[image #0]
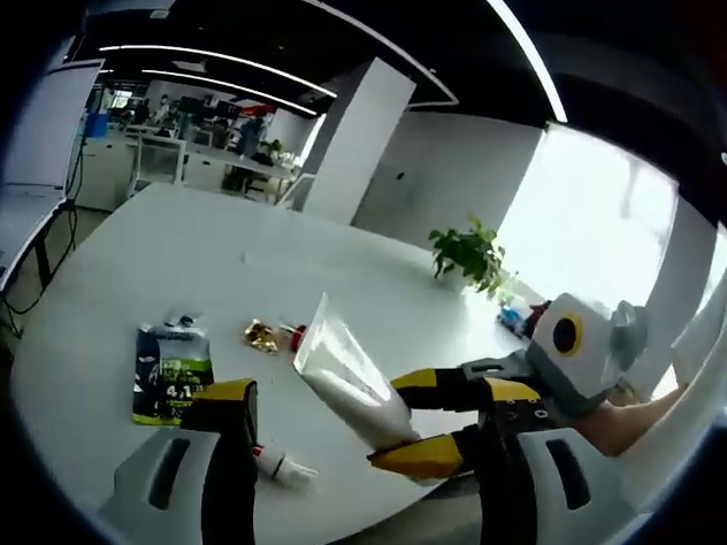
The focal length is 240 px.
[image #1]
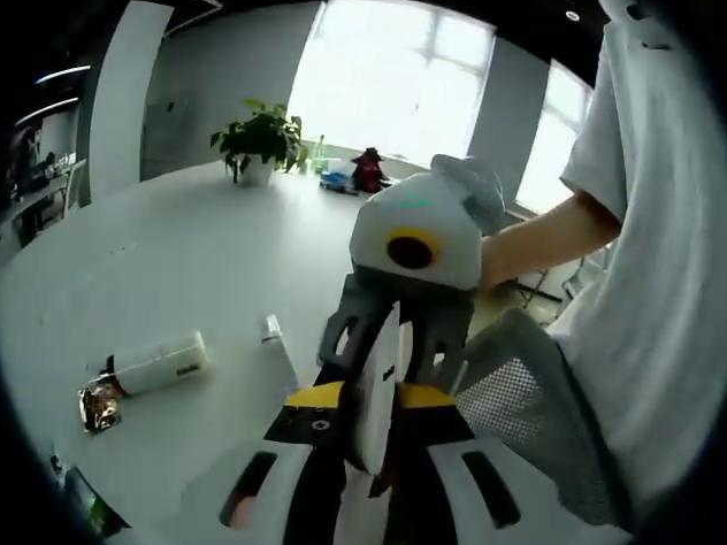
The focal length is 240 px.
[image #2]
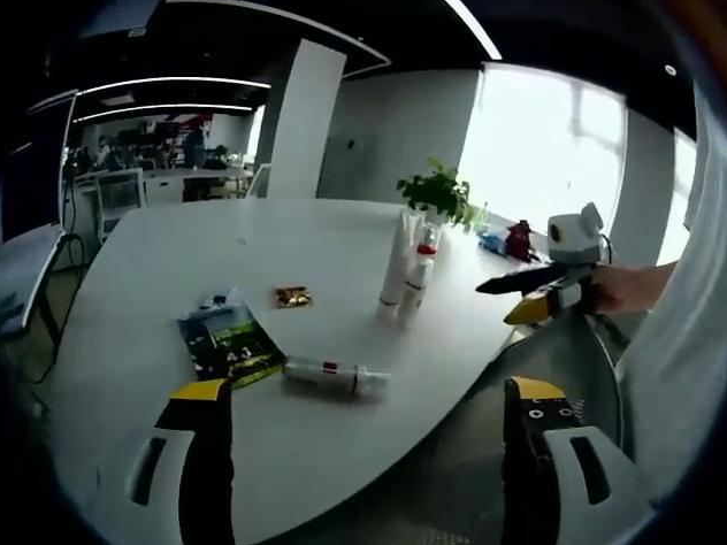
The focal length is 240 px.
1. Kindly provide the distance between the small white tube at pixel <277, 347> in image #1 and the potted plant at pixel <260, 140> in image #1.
around 0.791 m
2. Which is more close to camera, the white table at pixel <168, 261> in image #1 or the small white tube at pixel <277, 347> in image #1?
the small white tube
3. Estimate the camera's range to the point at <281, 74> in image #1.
around 1.738 m
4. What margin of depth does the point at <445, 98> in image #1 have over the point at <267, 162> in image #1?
around 0.984 m
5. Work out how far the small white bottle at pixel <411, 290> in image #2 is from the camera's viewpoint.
around 0.366 m
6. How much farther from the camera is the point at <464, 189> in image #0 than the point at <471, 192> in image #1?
2.542 m
